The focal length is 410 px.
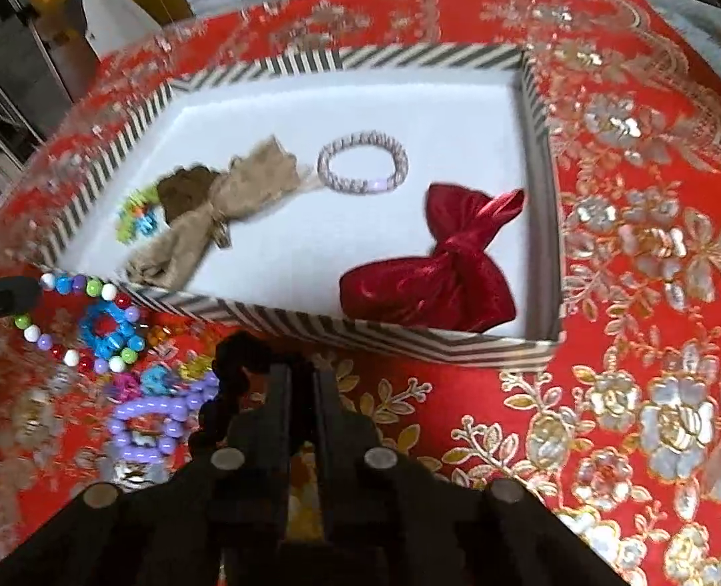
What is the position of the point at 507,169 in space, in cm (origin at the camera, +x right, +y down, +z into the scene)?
(9.1, -7.2, 23.0)

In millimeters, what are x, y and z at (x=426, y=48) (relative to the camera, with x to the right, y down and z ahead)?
(55, -177, 260)

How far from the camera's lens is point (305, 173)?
0.261m

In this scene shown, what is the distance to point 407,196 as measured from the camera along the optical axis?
23.3 centimetres

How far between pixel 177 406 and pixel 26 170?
49.2 centimetres

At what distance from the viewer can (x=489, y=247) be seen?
0.206m

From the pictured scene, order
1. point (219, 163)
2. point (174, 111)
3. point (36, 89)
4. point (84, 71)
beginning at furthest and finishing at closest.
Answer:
1. point (36, 89)
2. point (84, 71)
3. point (174, 111)
4. point (219, 163)

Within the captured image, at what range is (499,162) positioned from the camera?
0.234 metres

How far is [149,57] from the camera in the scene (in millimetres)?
496

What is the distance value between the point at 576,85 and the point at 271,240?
26.7 cm

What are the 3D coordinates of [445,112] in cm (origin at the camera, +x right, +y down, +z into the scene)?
(6.4, -12.6, 26.6)

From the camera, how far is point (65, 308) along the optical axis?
24.8 centimetres

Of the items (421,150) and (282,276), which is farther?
(421,150)

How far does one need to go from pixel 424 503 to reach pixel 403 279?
0.421ft

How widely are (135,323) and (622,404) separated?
26.4 cm

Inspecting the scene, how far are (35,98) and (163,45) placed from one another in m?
2.348

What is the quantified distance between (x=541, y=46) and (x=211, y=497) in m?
0.404

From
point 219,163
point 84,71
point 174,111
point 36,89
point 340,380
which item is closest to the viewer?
point 340,380

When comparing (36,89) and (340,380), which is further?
(36,89)

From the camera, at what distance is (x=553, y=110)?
25.4 cm

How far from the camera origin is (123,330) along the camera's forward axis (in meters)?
0.211

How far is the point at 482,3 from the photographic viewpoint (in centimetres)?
36.5

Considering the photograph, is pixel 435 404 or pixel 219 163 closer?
pixel 435 404
